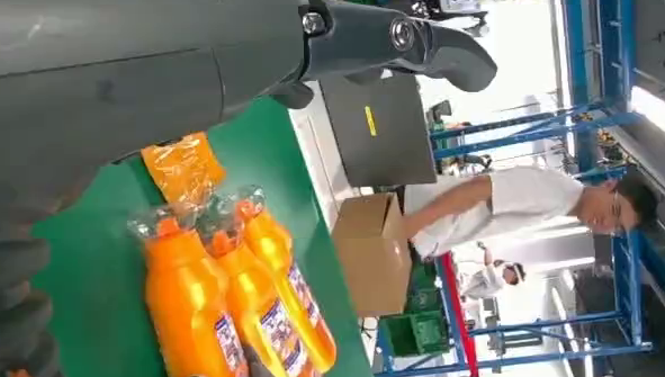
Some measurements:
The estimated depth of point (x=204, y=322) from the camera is 42.0 centimetres.
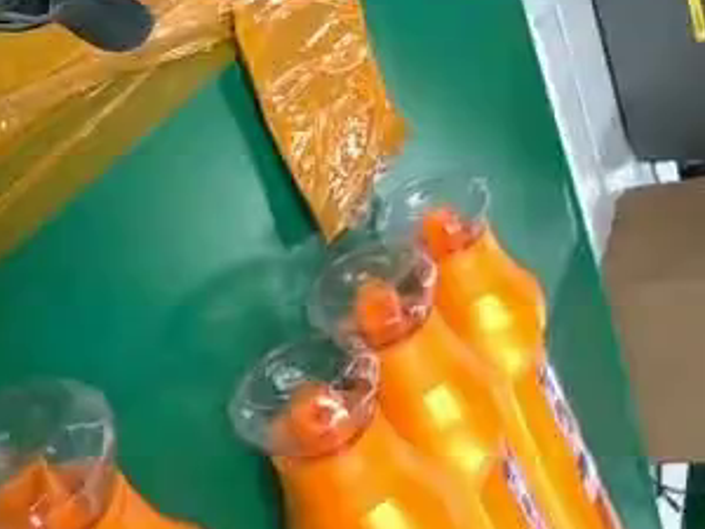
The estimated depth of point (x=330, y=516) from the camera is 37.6 centimetres.
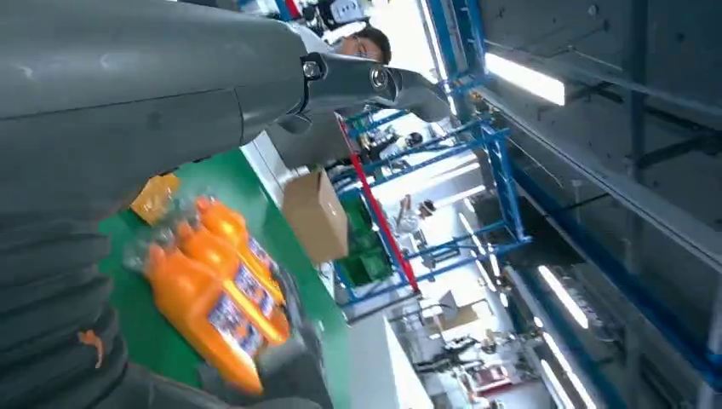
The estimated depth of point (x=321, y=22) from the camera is 294.6 centimetres.
